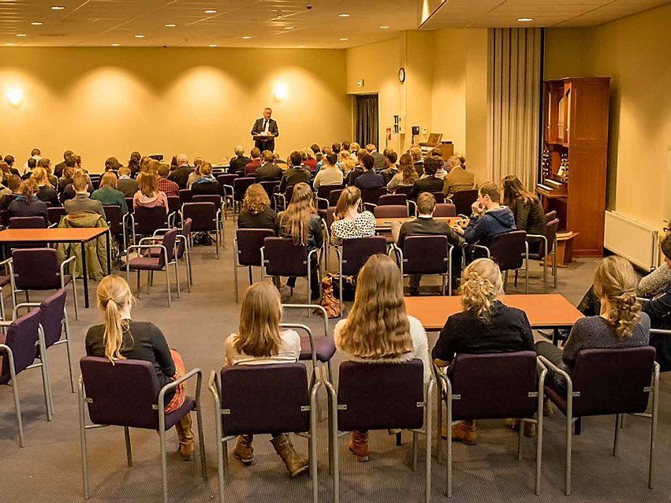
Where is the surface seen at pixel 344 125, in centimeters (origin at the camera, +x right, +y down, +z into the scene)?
(25, -339, 2322)

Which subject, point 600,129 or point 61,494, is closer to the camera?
point 61,494

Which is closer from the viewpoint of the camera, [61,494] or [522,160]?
[61,494]

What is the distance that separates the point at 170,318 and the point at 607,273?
4.90m

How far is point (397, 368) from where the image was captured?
4.31 meters

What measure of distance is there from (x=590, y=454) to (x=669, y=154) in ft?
12.2

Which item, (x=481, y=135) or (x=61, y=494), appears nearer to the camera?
(x=61, y=494)

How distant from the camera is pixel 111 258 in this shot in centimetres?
1102

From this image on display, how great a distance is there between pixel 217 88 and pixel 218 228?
11.0m

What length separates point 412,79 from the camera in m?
18.1

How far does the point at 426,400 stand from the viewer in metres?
4.46

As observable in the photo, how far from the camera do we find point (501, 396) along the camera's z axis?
175 inches

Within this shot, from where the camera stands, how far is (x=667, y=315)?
18.4ft

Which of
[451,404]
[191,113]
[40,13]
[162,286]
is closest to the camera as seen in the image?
[451,404]

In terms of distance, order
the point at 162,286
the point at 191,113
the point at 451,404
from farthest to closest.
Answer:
the point at 191,113 > the point at 162,286 > the point at 451,404

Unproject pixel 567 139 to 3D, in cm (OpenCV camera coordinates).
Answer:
(304, -147, 1134)

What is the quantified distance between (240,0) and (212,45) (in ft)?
31.6

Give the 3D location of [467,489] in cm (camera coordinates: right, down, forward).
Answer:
(71, 128, 465)

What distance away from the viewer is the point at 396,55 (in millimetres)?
19280

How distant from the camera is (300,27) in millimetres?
15776

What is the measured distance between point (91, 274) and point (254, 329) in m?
6.20

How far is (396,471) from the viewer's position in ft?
16.1

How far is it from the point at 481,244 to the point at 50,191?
587cm
